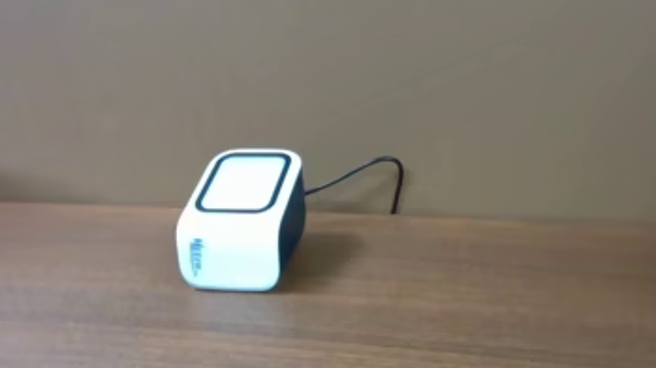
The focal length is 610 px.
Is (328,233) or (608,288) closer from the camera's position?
(608,288)

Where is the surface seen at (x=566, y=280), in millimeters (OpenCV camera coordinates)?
(197, 79, 479)

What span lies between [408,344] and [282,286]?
0.139 meters

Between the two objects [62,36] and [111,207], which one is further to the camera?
[111,207]

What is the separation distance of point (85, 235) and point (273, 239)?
10.43 inches

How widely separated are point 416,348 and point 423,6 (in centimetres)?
31.3

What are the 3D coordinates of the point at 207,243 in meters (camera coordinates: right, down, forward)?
(-0.096, 0.049, 0.508)

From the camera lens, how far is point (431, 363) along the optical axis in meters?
0.399

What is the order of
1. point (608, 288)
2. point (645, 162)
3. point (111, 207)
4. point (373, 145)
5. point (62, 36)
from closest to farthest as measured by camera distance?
1. point (608, 288)
2. point (645, 162)
3. point (373, 145)
4. point (62, 36)
5. point (111, 207)

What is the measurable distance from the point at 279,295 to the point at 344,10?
0.893 feet

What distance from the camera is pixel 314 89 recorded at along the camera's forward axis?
622mm

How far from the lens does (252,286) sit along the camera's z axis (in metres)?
0.511

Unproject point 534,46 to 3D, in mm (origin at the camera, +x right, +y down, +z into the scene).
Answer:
(187, -125, 544)

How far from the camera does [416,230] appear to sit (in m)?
0.595

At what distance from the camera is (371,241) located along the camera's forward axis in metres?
0.582

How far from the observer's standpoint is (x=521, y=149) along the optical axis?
1.904 feet

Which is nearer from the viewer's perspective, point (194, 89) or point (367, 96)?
point (367, 96)

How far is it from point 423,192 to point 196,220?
0.234 m

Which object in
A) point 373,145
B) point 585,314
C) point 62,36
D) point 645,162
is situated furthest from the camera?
point 62,36

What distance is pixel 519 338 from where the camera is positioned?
1.354 feet

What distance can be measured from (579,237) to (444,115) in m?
0.174

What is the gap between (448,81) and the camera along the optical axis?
22.81 inches

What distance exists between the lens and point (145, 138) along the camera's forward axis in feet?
2.300
